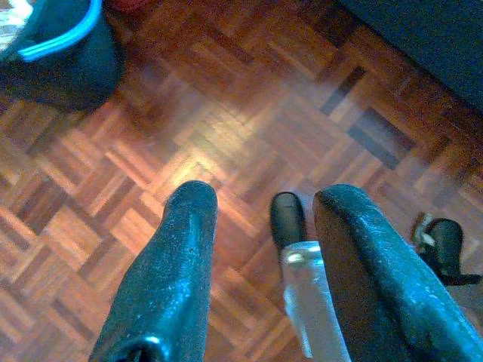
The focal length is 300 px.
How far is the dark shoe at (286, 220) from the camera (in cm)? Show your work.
Actual size ≈ 7.0 cm
Edge pixels: (271, 222), (304, 218)
Size in pixels = √((304 - 271)² + (222 - 218)²) = 33 px
Depth = focal length · actual size / size in pixels = 300 · 7.0 / 33 = 63.6 cm
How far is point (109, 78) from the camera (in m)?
0.621
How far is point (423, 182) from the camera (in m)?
0.637
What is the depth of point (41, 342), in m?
0.692
